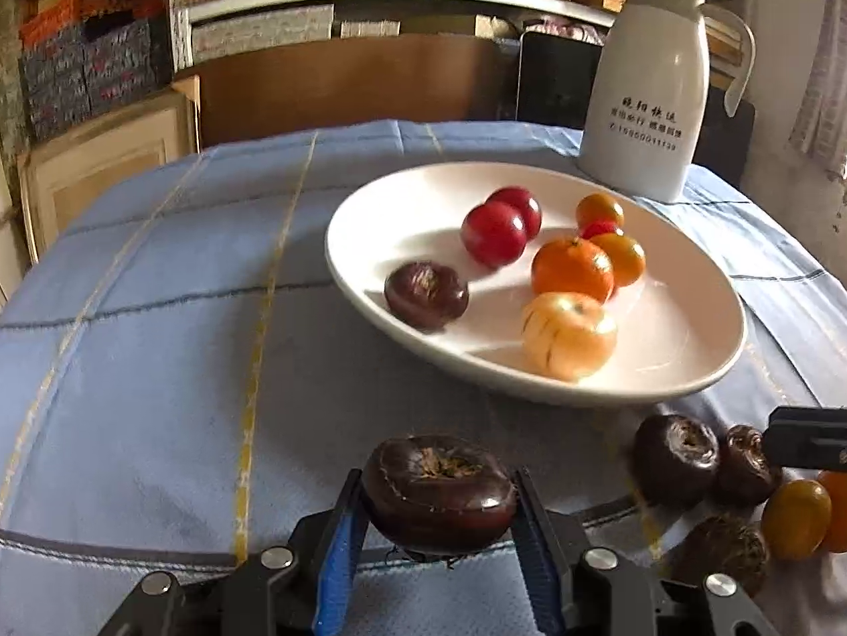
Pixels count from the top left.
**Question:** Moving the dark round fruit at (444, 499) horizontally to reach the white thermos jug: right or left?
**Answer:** right

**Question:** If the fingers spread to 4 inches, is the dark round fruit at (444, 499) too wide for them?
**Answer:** no

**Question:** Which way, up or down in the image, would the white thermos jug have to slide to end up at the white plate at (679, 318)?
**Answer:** down

